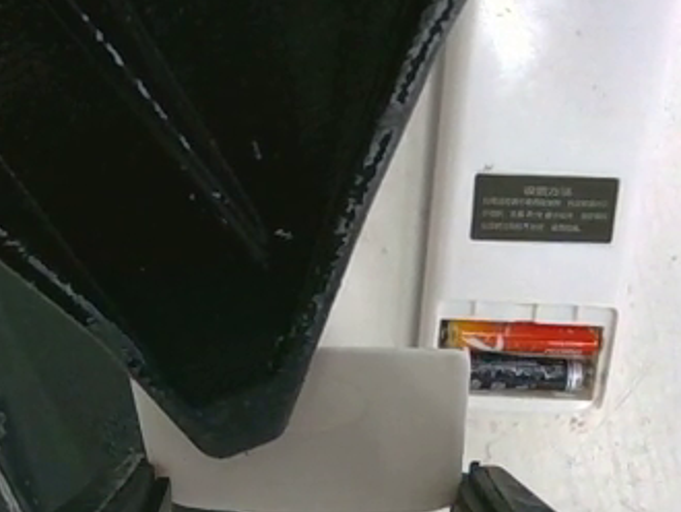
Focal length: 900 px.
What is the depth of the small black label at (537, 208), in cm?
23.5
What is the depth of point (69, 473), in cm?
27.1
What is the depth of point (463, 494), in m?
0.130
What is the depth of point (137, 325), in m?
0.108
